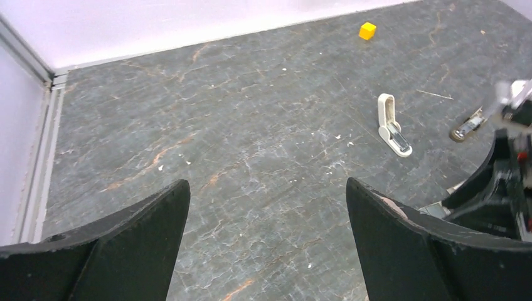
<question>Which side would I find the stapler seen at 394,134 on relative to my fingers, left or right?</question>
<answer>I'm going with right.</answer>
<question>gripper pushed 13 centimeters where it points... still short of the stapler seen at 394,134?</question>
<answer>Yes</answer>
